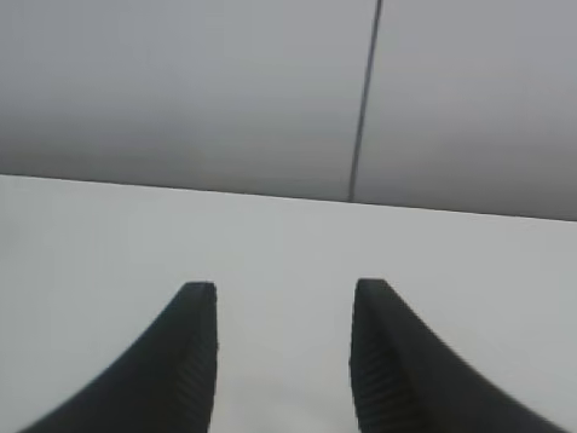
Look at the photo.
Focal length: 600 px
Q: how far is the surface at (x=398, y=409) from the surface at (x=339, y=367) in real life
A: 0.340 metres
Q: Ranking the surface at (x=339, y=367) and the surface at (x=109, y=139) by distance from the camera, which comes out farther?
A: the surface at (x=109, y=139)
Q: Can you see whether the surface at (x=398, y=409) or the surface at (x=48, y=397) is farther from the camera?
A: the surface at (x=48, y=397)
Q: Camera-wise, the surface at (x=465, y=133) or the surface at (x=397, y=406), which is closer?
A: the surface at (x=397, y=406)
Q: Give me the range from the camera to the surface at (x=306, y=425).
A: 0.393 metres
